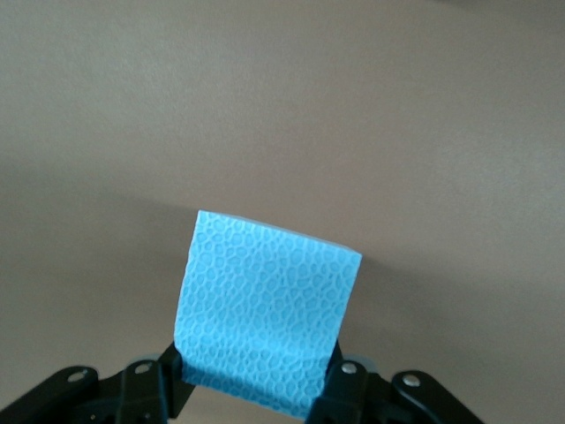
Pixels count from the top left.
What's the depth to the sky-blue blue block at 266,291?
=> I'd estimate 11.6 cm.
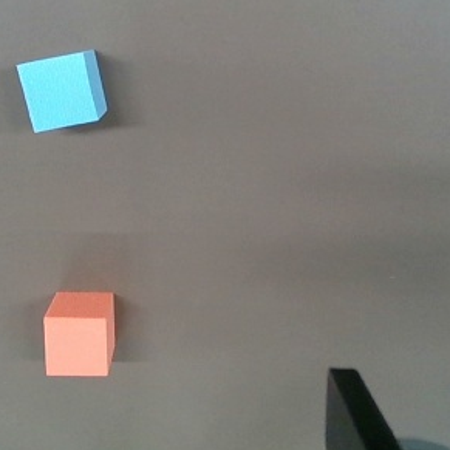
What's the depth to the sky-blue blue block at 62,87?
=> I'd estimate 51.7 cm.
